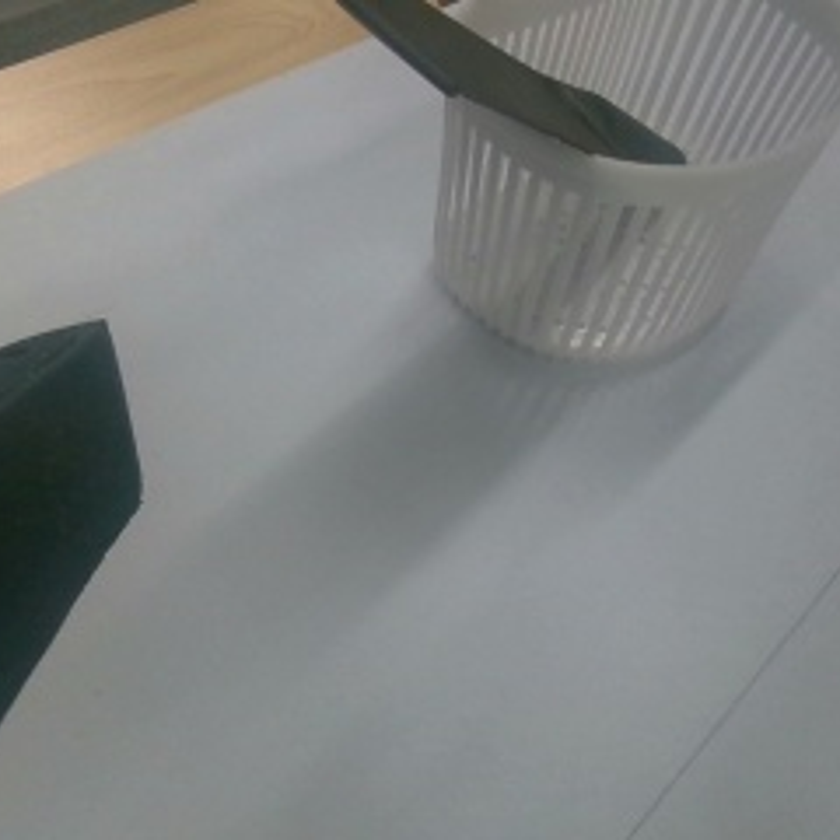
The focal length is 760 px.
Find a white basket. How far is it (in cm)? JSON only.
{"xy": [593, 246], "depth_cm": 21.3}
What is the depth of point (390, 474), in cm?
23.8
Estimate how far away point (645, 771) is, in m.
0.201
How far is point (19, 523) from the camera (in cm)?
6.7
